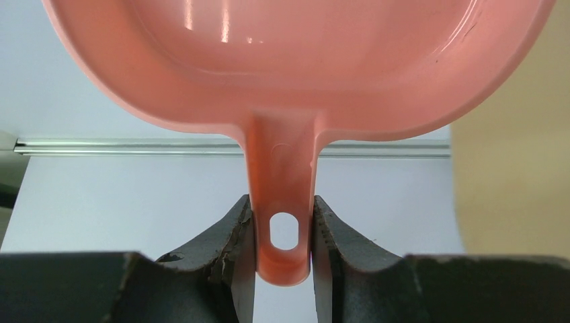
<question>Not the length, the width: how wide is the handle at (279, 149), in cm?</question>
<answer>Probably around 2.5 centimeters.</answer>
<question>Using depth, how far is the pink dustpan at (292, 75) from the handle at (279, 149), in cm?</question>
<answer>About 3.6 centimeters.</answer>
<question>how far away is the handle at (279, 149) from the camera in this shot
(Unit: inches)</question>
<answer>Maybe 4.4 inches.</answer>
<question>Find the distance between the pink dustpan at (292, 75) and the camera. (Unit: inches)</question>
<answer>It's 5.0 inches away.</answer>
